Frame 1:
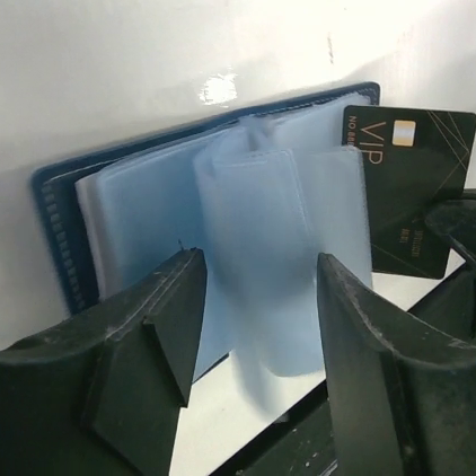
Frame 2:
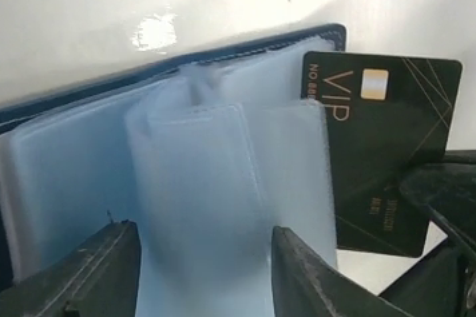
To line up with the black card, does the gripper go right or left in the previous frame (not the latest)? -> right
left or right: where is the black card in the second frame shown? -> right
